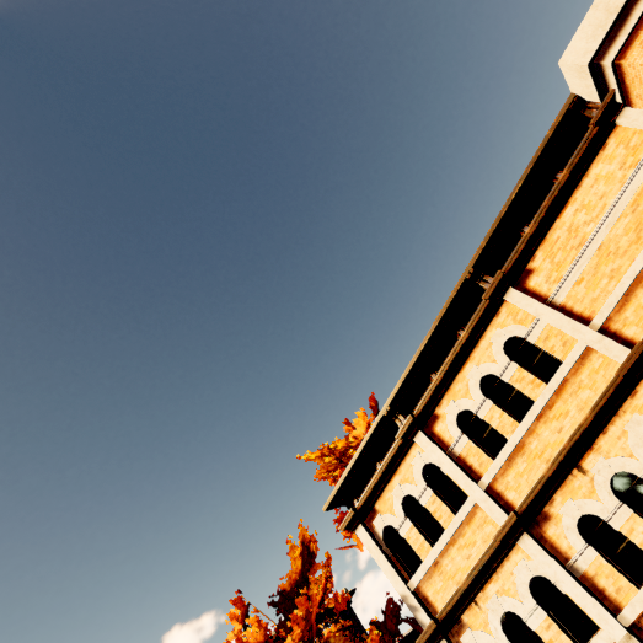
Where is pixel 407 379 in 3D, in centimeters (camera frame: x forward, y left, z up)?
(966, -221, -139)

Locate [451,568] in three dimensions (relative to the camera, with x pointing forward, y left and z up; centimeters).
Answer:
(861, -288, -526)

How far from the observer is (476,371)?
8669 millimetres

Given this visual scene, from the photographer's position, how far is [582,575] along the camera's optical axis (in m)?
6.93

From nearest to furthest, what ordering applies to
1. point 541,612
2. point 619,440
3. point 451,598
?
point 619,440
point 541,612
point 451,598

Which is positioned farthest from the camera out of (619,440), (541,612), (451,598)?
(451,598)

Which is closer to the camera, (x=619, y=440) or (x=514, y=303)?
(x=619, y=440)

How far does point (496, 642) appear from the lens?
7807 mm

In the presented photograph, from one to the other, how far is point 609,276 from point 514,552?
5.65m

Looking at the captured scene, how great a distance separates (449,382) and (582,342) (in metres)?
2.90

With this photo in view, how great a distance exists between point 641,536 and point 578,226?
5.57m

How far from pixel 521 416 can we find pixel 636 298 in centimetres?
310

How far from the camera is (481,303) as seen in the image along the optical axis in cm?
875

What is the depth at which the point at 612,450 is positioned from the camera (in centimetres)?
679

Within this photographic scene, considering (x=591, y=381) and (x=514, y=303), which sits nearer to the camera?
(x=591, y=381)

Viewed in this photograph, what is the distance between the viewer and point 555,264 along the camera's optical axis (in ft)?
25.5

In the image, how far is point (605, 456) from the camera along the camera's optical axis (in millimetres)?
6857

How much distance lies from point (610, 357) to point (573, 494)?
2613 millimetres

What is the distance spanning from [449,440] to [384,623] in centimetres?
551

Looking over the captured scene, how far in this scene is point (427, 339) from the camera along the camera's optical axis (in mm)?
9232

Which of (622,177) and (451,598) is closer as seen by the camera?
(622,177)

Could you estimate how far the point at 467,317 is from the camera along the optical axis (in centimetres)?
897

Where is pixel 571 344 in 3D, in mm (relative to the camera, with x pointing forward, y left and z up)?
(7420, -4925, -433)
